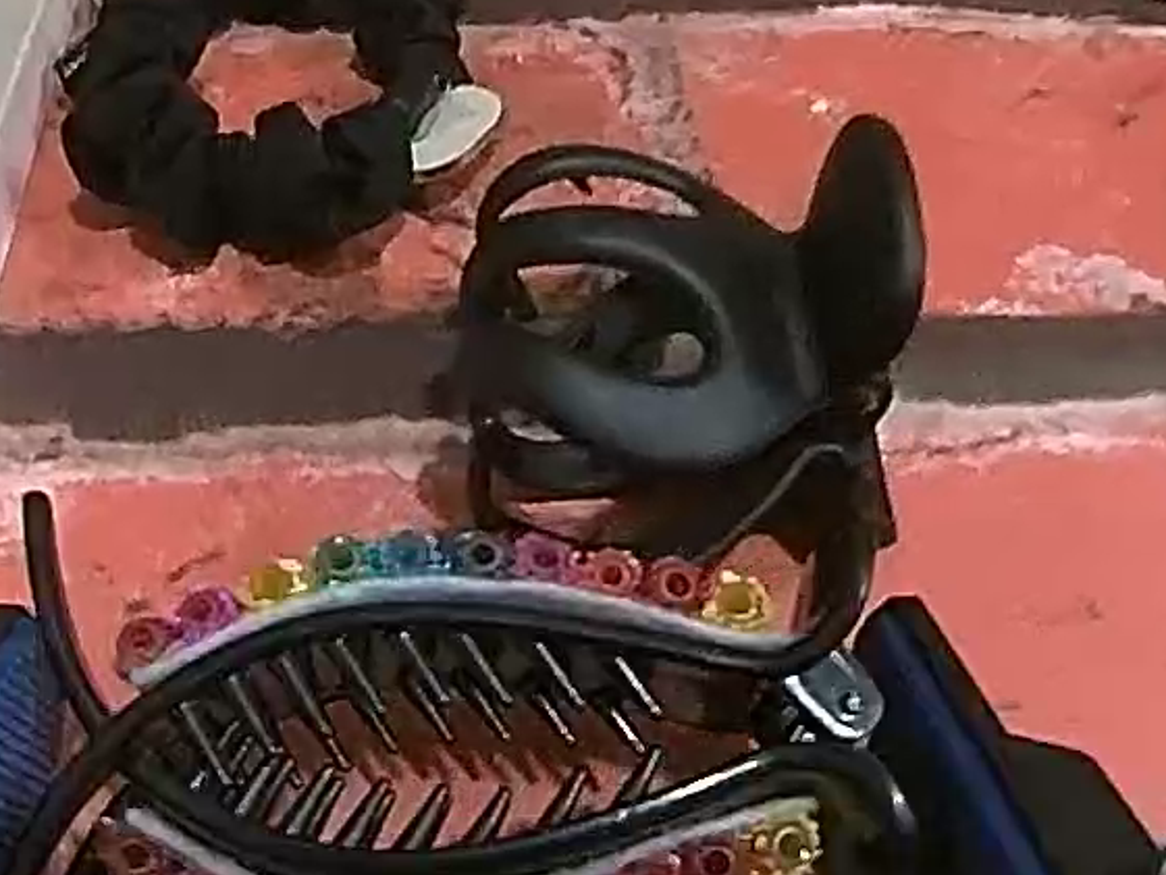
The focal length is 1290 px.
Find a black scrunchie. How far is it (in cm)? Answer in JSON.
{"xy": [294, 186], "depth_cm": 16.9}
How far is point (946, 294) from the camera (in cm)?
17.0
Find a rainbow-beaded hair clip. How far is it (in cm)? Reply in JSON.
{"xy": [420, 749], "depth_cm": 11.2}
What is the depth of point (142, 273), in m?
0.17
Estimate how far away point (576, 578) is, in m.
0.10
